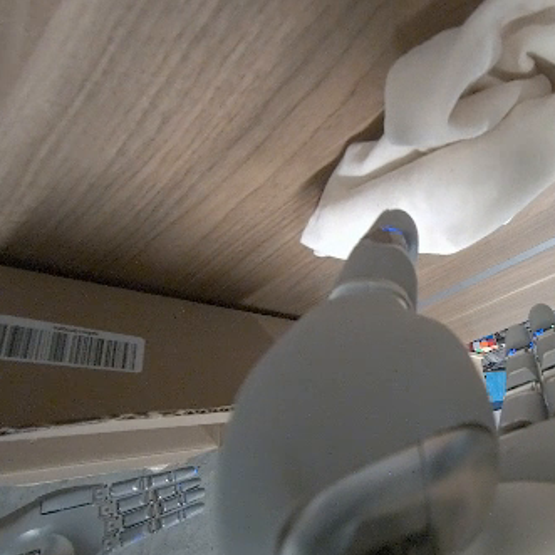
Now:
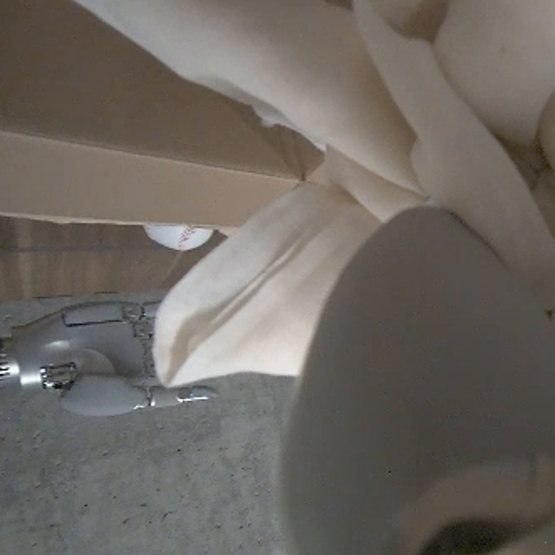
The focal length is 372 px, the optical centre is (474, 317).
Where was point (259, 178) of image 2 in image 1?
[190, 450]
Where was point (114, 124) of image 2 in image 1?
[106, 444]
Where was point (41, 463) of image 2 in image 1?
out of view
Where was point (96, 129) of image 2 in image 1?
[94, 451]
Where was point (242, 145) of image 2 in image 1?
[184, 432]
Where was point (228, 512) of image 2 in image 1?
out of view
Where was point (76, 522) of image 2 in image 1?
out of view
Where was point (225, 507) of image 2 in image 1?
out of view
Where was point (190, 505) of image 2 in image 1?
out of view
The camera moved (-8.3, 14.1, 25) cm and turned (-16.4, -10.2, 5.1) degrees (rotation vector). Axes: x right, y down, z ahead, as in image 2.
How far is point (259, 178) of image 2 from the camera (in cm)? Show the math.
In image 1: (190, 450)
Lens distortion: small, but non-square pixels can throw off triangulation
Depth by eye: about 30.8 cm
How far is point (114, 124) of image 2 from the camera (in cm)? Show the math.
In image 1: (106, 444)
Lens distortion: small, but non-square pixels can throw off triangulation
Depth by eye: about 23.5 cm
